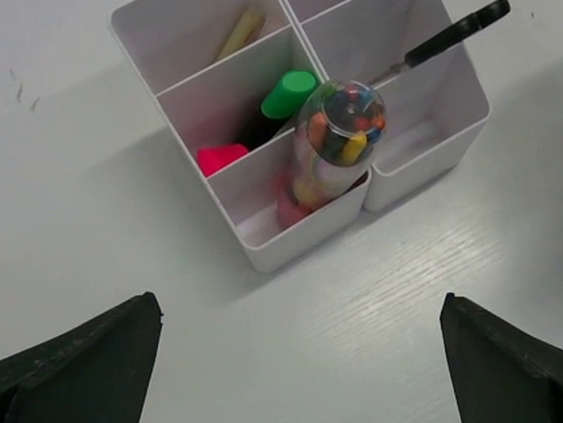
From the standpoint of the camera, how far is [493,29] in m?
0.45

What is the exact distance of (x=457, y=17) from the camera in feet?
1.48

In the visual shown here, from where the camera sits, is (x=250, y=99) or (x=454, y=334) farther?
(x=250, y=99)

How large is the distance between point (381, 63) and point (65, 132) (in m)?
0.26

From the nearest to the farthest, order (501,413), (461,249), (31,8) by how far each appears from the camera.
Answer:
(501,413) → (461,249) → (31,8)

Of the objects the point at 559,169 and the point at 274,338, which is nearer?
the point at 274,338

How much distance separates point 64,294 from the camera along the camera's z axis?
1.266ft

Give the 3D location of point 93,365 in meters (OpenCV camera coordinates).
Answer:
(-0.039, 0.032, 0.109)

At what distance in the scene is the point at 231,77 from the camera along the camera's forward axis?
32.8cm

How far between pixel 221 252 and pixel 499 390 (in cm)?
30.6

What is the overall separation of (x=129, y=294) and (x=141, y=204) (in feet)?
0.23

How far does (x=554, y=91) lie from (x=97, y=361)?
0.43 metres

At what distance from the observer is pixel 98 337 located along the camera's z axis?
4.41 inches

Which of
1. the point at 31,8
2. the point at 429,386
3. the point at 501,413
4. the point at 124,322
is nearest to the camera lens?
the point at 501,413

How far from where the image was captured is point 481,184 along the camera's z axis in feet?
1.30

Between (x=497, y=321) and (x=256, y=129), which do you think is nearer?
(x=497, y=321)

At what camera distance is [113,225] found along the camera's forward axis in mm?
402

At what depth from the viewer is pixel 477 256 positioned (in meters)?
0.38

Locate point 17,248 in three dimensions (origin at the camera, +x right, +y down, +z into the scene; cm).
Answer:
(-19.6, 2.8, 40.1)

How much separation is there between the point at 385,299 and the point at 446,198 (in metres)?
0.09

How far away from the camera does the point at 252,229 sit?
389 mm

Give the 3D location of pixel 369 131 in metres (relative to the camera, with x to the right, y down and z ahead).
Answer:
(0.046, -0.042, 0.271)

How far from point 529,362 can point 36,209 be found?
39.7 cm
